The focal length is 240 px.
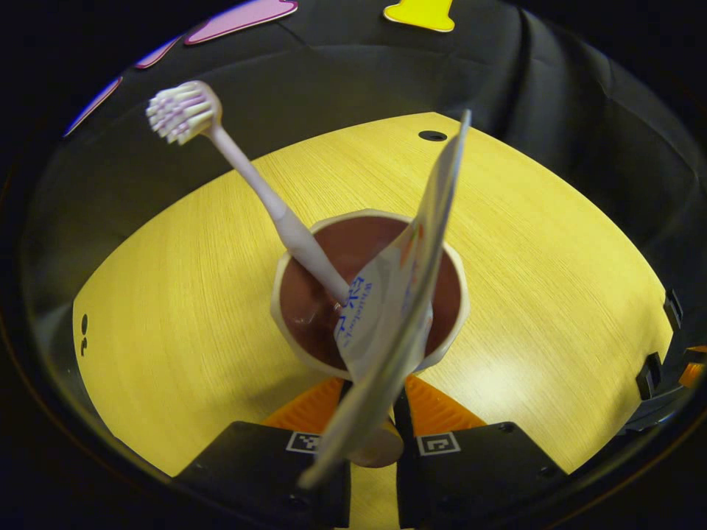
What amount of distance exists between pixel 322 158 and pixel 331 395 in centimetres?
35.0

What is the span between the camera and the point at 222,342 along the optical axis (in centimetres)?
18.9

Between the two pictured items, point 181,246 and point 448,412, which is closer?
point 448,412

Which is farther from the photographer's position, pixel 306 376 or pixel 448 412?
pixel 306 376

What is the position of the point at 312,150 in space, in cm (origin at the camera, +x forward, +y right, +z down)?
(35.0, -7.3, -21.7)

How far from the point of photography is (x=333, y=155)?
0.334 metres

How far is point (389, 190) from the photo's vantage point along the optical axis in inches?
10.94

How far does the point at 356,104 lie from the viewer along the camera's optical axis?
0.342 meters

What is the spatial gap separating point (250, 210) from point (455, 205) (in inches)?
10.20

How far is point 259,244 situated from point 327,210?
0.090m

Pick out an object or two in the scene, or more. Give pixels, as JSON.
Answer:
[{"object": "cup", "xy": [306, 306]}]

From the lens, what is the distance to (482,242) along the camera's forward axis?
0.734 feet

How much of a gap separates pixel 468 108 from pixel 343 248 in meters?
0.634

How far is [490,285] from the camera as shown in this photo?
19.7 centimetres

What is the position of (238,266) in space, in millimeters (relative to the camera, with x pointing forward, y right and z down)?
(239, -127, 1)

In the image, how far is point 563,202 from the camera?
9.78 inches

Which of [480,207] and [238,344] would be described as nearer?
[238,344]

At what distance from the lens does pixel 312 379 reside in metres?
0.170
